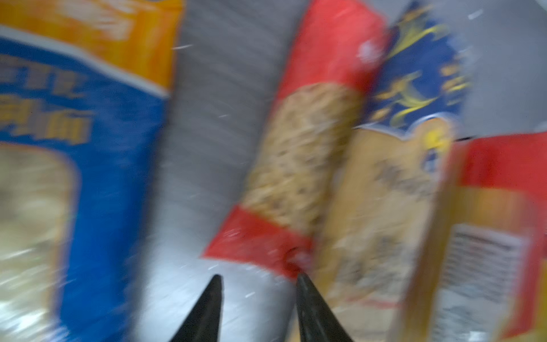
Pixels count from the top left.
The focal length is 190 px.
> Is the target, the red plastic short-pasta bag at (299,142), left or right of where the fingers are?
Right.
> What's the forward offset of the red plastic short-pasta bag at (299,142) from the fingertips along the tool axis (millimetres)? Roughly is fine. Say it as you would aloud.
Fifty-nine millimetres.
